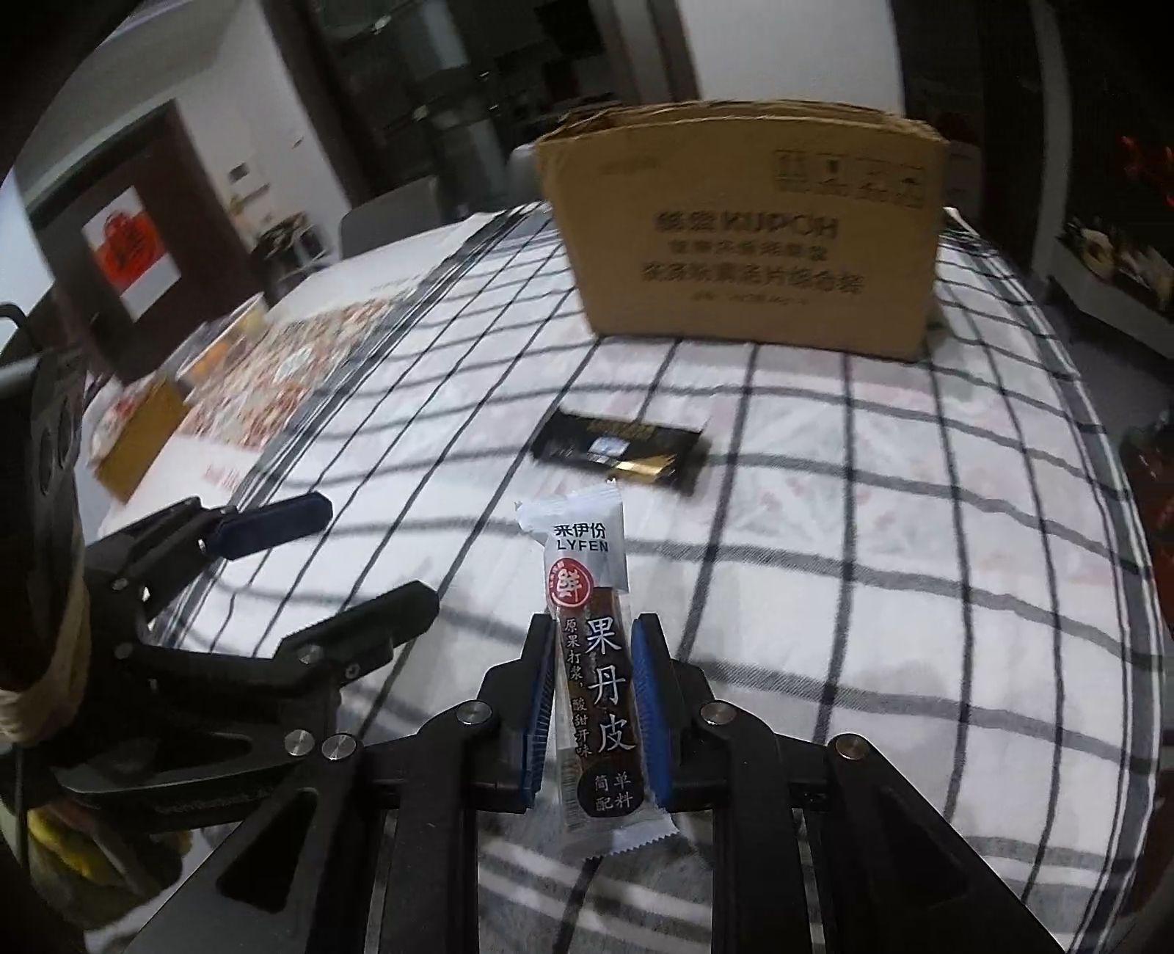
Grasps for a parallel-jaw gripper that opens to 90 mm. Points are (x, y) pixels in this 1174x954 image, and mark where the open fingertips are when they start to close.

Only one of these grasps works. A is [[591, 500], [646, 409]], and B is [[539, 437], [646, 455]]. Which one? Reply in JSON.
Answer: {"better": "A", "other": "finger_hits_object"}

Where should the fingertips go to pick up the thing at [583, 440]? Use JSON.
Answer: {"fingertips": [[594, 490], [633, 415]]}

